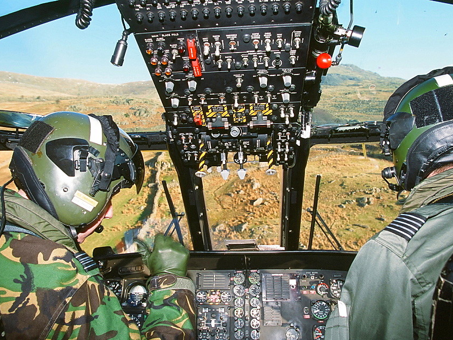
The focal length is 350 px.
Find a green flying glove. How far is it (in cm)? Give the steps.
Position in the image: (164, 256)
Opposite edges: (135, 242), (186, 264)
Apparent span = sqrt((186 - 135)^2 + (264 - 242)^2) = 56 px
Actual span: about 15.0 cm
Depth = focal length * actual span / apparent span = 350 * 15.0 / 56 = 93.8 cm
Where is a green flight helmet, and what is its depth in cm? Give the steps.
Position in the image: (76, 165)
Opposite edges: (9, 166), (143, 163)
Apparent span = sqrt((143 - 9)^2 + (166 - 163)^2) = 134 px
Actual span: about 29.1 cm
Depth = focal length * actual span / apparent span = 350 * 29.1 / 134 = 76.0 cm
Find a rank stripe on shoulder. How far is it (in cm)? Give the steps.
Position in the image: (406, 225)
Opposite edges: (386, 230), (426, 219)
Apparent span = sqrt((426 - 386)^2 + (230 - 219)^2) = 41 px
Actual span: about 6.7 cm
Depth = focal length * actual span / apparent span = 350 * 6.7 / 41 = 57.2 cm
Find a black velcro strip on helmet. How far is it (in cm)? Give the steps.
Position in the image: (35, 136)
Opposite edges: (24, 148), (47, 124)
Apparent span = sqrt((47 - 24)^2 + (148 - 124)^2) = 33 px
Actual span: about 7.2 cm
Depth = focal length * actual span / apparent span = 350 * 7.2 / 33 = 76.4 cm
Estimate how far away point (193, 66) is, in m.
0.960
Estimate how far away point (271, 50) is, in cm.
92.3
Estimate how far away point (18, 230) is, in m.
0.677
